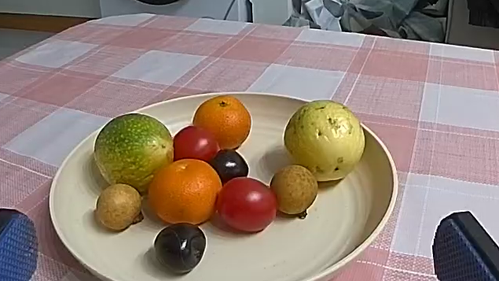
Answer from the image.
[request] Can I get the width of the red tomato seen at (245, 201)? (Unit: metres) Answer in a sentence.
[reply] The red tomato seen at (245, 201) is roughly 0.032 m across.
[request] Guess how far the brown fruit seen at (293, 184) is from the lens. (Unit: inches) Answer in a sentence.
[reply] In camera coordinates, the brown fruit seen at (293, 184) has a depth of 10.2 in.
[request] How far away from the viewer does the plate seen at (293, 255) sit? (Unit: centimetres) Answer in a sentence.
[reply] In camera coordinates, the plate seen at (293, 255) has a depth of 23.9 cm.
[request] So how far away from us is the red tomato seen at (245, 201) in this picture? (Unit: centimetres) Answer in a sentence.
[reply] The red tomato seen at (245, 201) sits 25.2 cm from the camera.
